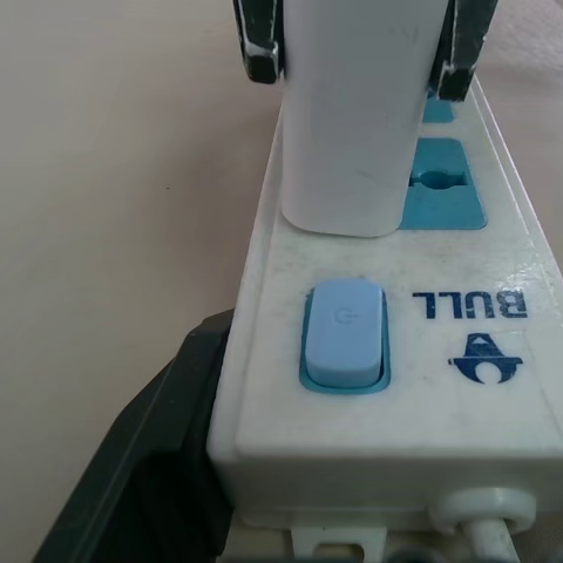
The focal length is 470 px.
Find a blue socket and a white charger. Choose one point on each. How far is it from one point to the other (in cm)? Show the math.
Blue socket: pixel (445, 187), depth ≈ 10.3 cm
White charger: pixel (338, 117), depth ≈ 7.4 cm
Gap across the image ≈ 2.4 cm
Depth gap = 10.3 - 7.4 = 2.9 cm
Distance = √(gap across the image² + depth gap²) = √(2.4² + 2.9²) = 3.8 cm
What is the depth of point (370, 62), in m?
0.067
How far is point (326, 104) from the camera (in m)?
0.073
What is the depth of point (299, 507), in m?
0.071
